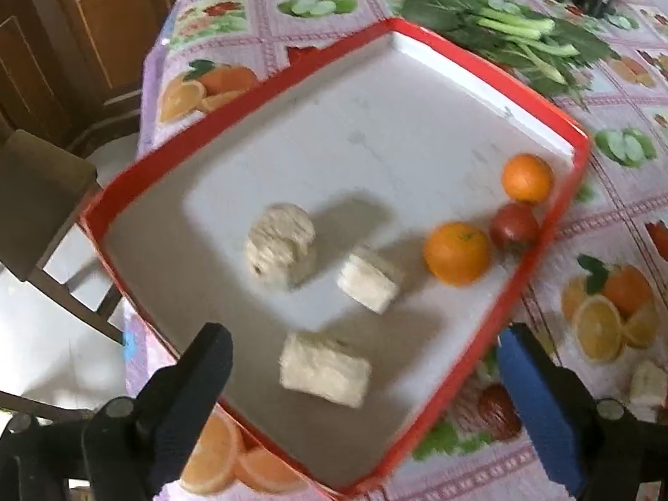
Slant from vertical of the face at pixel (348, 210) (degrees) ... 88
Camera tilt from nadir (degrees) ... 26
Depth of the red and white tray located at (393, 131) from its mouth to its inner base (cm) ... 2.5
